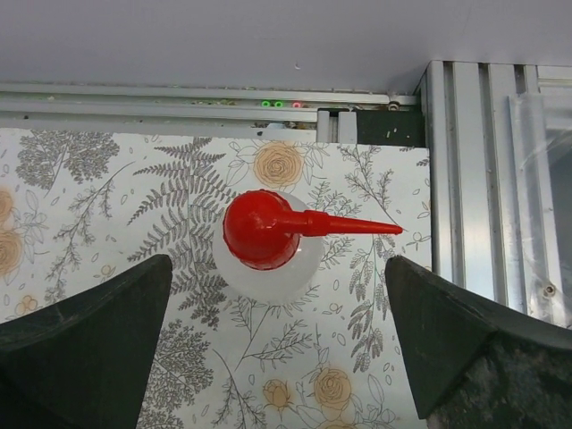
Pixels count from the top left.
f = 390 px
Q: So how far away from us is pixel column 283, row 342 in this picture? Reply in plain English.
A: 281 mm from the camera.
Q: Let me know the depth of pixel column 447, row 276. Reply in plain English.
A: That's 290 mm.
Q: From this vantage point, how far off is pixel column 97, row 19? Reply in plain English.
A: Looks like 302 mm.
